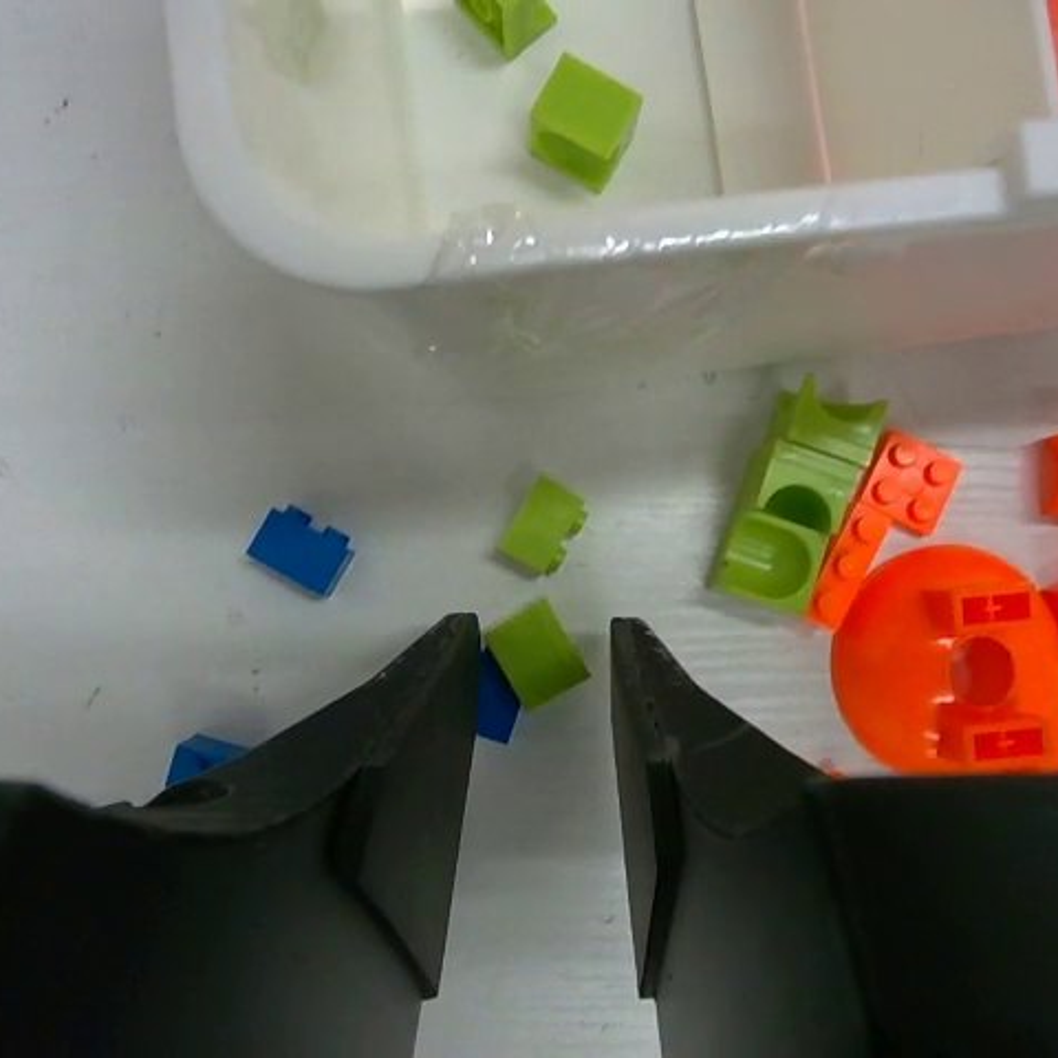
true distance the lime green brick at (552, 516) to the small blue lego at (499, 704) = 1.4 in.
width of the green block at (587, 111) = 0.7 in.
